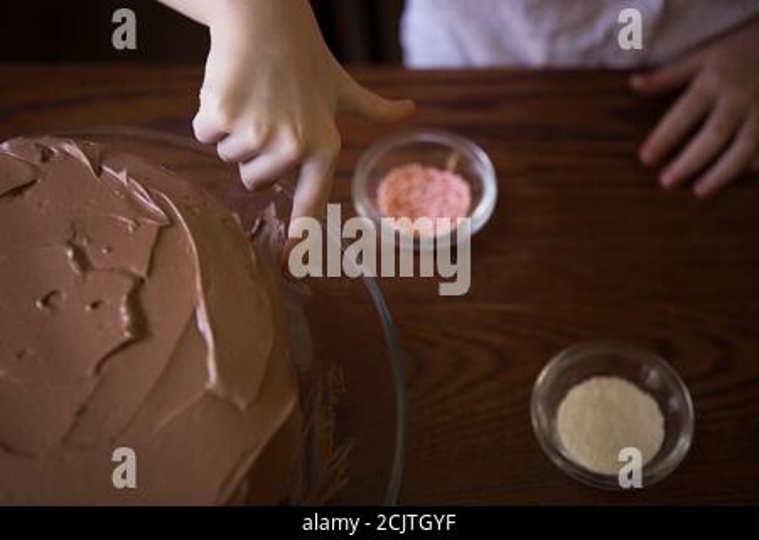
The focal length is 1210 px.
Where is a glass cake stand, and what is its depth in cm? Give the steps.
Location: (317, 343)
Endpoints: (186, 137), (398, 488)
Span in pixels = √((398 − 186)² + (488 − 137)²) = 410 px
Real span ≈ 18.7 cm
Depth = focal length × real span ÷ span in pixels = 1210 × 18.7 ÷ 410 = 55.2 cm
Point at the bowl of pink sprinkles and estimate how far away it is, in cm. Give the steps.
Location: (425, 186)
Endpoints: (353, 179), (496, 193)
Span in pixels = √((496 − 353)² + (193 − 179)²) = 144 px
Real span ≈ 8.1 cm
Depth = focal length × real span ÷ span in pixels = 1210 × 8.1 ÷ 144 = 68.1 cm
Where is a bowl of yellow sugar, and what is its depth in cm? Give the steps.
Location: (613, 415)
Endpoints: (535, 383), (689, 444)
Span in pixels = √((689 − 535)² + (444 − 383)²) = 166 px
Real span ≈ 8.4 cm
Depth = focal length × real span ÷ span in pixels = 1210 × 8.4 ÷ 166 = 61.2 cm
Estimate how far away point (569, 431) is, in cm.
61.1
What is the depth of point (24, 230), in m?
0.502
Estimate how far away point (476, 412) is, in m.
0.612
